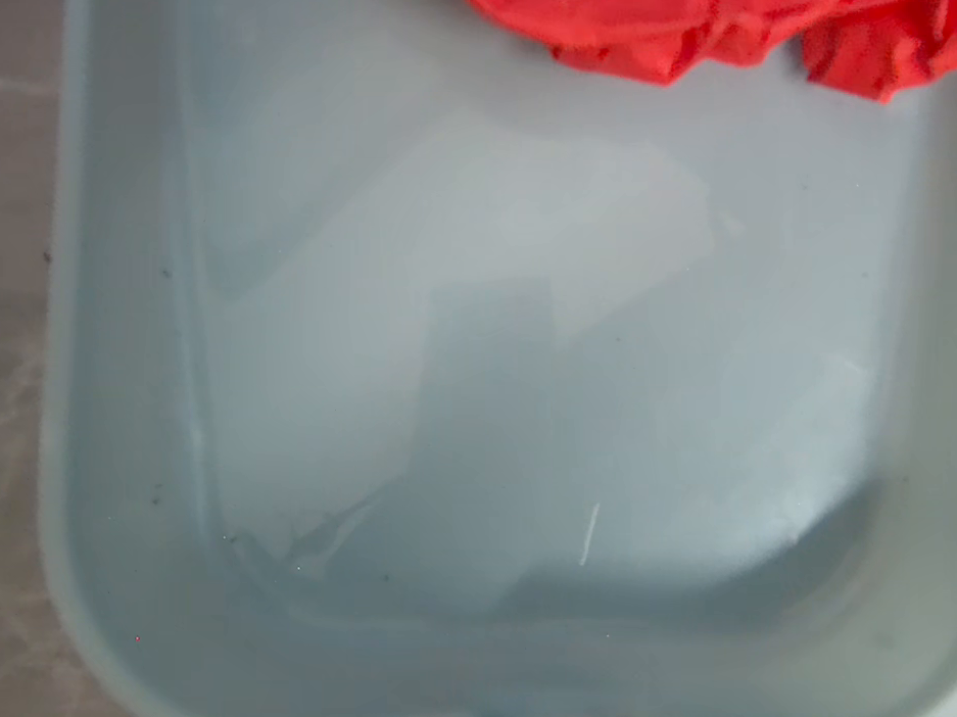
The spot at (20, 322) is 0 cm above the floor.
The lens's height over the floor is 11 cm.
